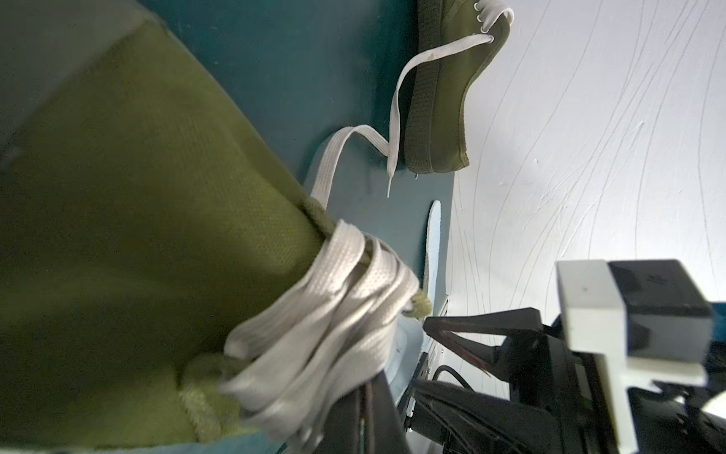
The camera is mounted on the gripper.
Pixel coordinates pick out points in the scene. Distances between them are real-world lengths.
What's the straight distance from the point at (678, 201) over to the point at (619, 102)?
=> My estimate is 0.192 meters.
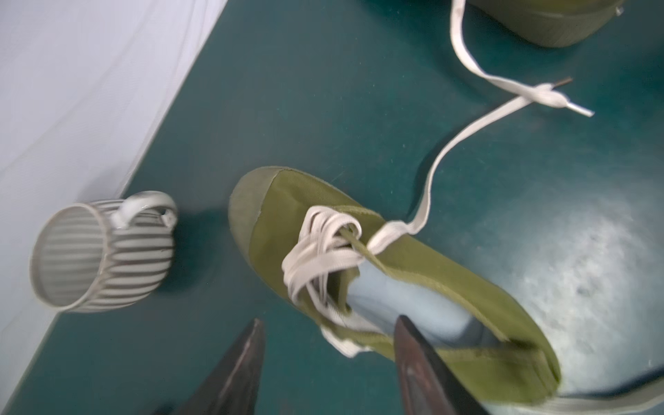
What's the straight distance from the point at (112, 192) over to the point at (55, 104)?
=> My estimate is 0.104 meters.
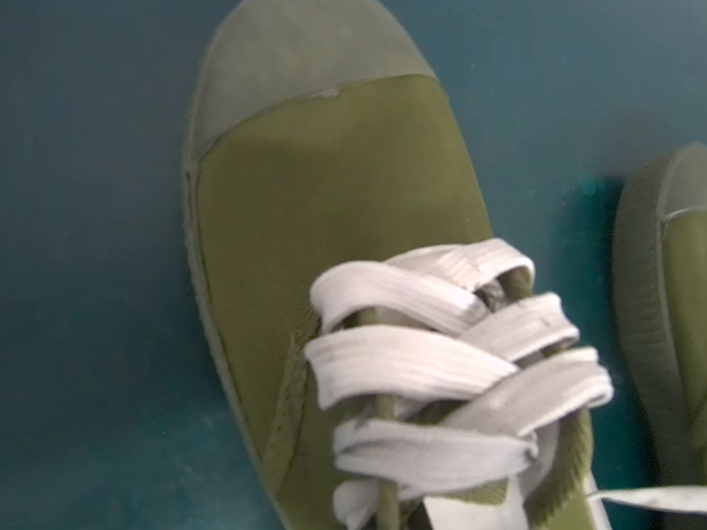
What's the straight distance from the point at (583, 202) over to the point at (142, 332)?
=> My estimate is 0.201 meters.
